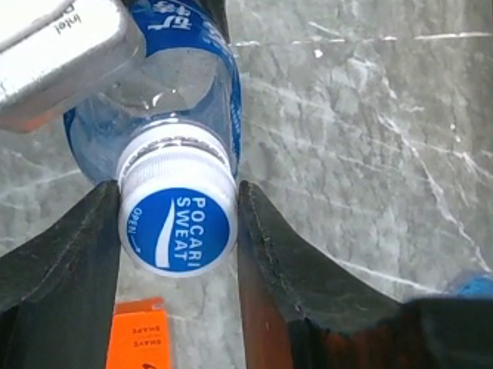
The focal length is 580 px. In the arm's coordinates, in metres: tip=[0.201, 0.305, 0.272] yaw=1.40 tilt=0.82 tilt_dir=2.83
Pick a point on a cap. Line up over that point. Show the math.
Cap: pixel (176, 176)
Spot straight below the gripper: (177, 197)
Offset right in the image ≈ -0.002 m
Offset up in the image ≈ 0.008 m
Image right, in the arm's axes = (cos(yaw), sin(yaw)) = (cos(1.40), sin(1.40)) = (0.170, 0.985)
Image up, in the arm's axes = (-sin(yaw), cos(yaw)) = (-0.985, 0.170)
Move = offset right × image right + offset up × image up = -0.002 × (0.170, 0.985) + 0.008 × (-0.985, 0.170) = (-0.008, -0.001) m
Target = tip + move = (0.201, 0.305) + (-0.008, -0.001) = (0.193, 0.304) m
Length of the move = √((-0.008)² + (-0.001)²) = 0.008 m
Lined up already (within 0.02 m)? 0.008 < 0.02, so yes
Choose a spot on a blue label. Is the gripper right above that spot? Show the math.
Blue label: pixel (176, 230)
Spot straight below the gripper: (177, 197)
Offset right in the image ≈ -0.002 m
Offset up in the image ≈ -0.004 m
Image right, in the arm's axes = (cos(yaw), sin(yaw)) = (cos(1.40), sin(1.40)) = (0.170, 0.985)
Image up, in the arm's axes = (-sin(yaw), cos(yaw)) = (-0.985, 0.170)
Move = offset right × image right + offset up × image up = -0.002 × (0.170, 0.985) + (-0.004) × (-0.985, 0.170) = (0.004, -0.003) m
Target = tip + move = (0.201, 0.305) + (0.004, -0.003) = (0.205, 0.302) m
Length of the move = √(0.004² + (-0.003)²) = 0.005 m
Lined up (within 0.02 m)? 0.005 < 0.02, so yes
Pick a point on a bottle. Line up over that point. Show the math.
Bottle: pixel (160, 135)
Spot straight below the gripper: (177, 197)
Offset right in the image ≈ -0.005 m
Offset up in the image ≈ 0.016 m
Image right, in the arm's axes = (cos(yaw), sin(yaw)) = (cos(1.40), sin(1.40)) = (0.170, 0.985)
Image up, in the arm's axes = (-sin(yaw), cos(yaw)) = (-0.985, 0.170)
Move = offset right × image right + offset up × image up = -0.005 × (0.170, 0.985) + 0.016 × (-0.985, 0.170) = (-0.017, -0.002) m
Target = tip + move = (0.201, 0.305) + (-0.017, -0.002) = (0.184, 0.303) m
Length of the move = √((-0.017)² + (-0.002)²) = 0.017 m
Lined up already (within 0.02 m)? 0.017 < 0.02, so yes
